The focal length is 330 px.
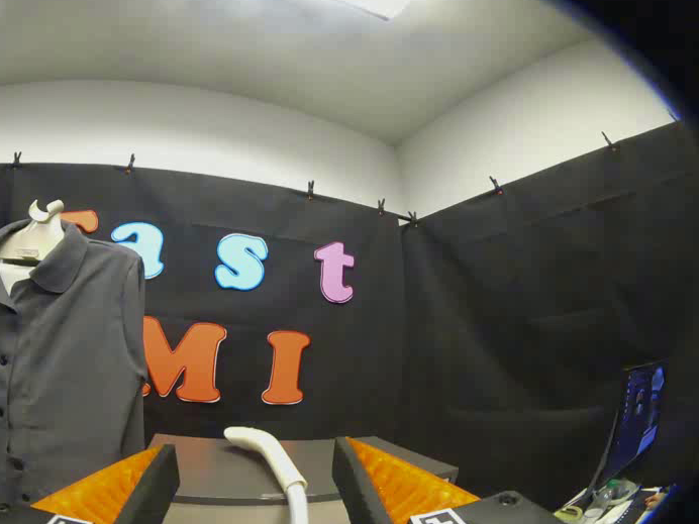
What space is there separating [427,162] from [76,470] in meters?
2.953

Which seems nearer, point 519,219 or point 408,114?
point 519,219

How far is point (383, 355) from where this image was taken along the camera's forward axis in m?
1.505

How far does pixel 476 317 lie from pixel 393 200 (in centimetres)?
167.5

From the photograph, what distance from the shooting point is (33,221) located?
419 millimetres

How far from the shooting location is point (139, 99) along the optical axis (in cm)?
186.5

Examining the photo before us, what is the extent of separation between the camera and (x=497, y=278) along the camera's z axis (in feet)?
4.489

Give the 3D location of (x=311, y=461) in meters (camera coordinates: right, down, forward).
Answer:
(-0.049, 0.438, 0.528)

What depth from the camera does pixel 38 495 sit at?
7.51 inches

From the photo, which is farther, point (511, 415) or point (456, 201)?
point (456, 201)

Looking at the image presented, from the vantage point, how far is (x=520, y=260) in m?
1.291

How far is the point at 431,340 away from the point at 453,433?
508 millimetres

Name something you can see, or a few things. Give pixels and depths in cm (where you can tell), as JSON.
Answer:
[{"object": "dark grey buttoned shirt", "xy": [31, 371], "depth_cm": 29.3}, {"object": "pale hanger form", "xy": [34, 229]}, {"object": "garment steamer", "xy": [281, 477], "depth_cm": 39.9}, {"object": "black booth wall", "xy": [511, 320], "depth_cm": 124.3}, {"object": "monitor", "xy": [640, 411]}]

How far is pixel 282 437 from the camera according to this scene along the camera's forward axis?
1138 millimetres

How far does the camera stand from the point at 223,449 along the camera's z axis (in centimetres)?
52.6

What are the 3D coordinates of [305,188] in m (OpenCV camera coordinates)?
(-0.211, -0.447, 1.696)

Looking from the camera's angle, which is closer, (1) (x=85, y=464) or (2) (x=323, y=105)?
(1) (x=85, y=464)

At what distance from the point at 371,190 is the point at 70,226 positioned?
244.8cm
